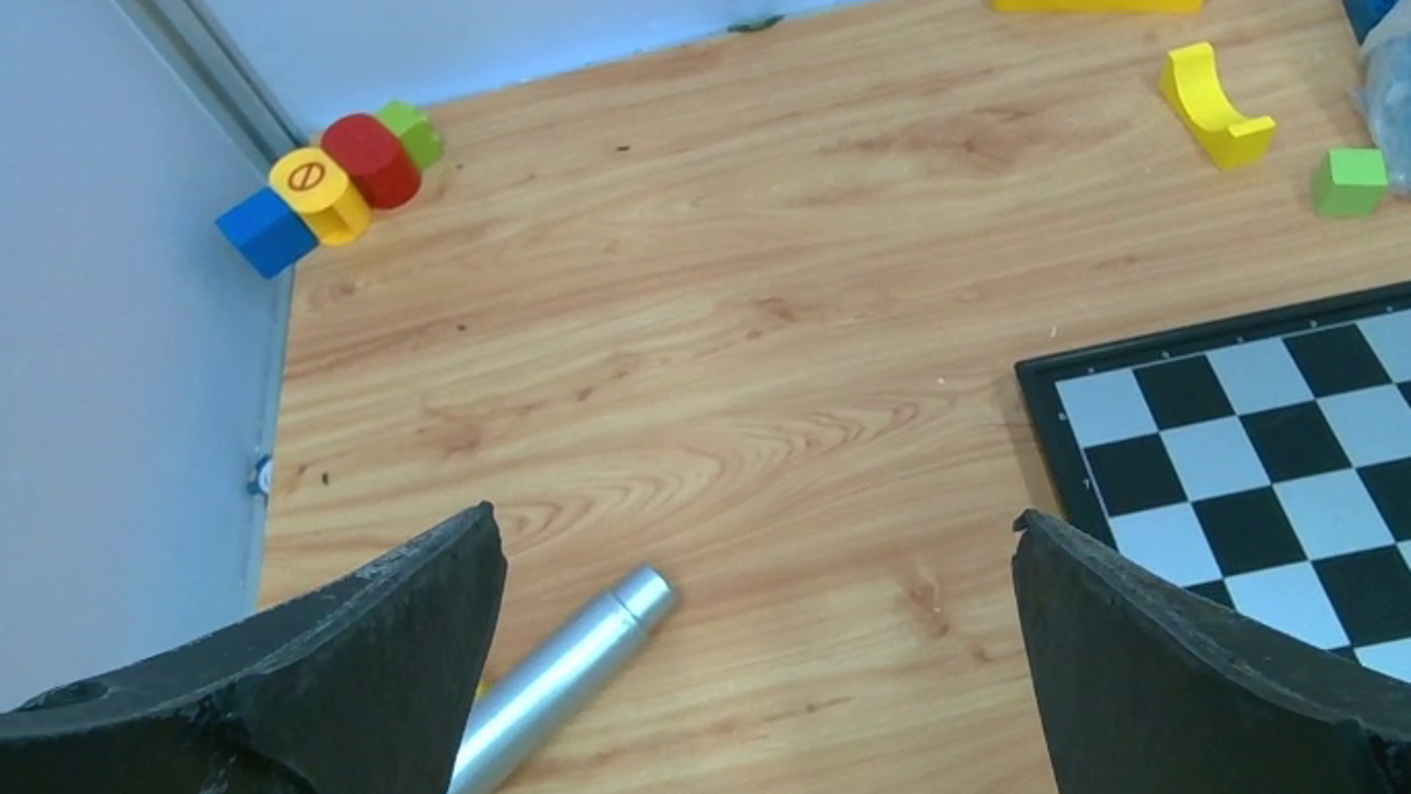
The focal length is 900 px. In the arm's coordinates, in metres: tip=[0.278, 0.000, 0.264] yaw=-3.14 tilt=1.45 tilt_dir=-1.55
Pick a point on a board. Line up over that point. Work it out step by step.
Board: pixel (1343, 457)
Going straight down, the gripper lands at: (862, 791)
Offset right in the image: about 0.215 m
Offset up in the image: about 0.126 m
Image right, in the arm's axes = (cos(yaw), sin(yaw)) = (cos(-3.14), sin(-3.14)) = (-1.000, -0.002)
Image up, in the arm's axes = (-sin(yaw), cos(yaw)) = (0.002, -1.000)
Move = offset right * image right + offset up * image up = 0.215 * (-1.000, -0.002) + 0.126 * (0.002, -1.000) = (-0.215, -0.126) m
Target = tip + move = (0.278, 0.000) + (-0.215, -0.126) = (0.063, -0.126) m
Distance to move = sqrt((-0.215)^2 + (-0.126)^2) = 0.249 m
Lined up to begin with (within 0.02 m)? 0.249 >= 0.02, so no
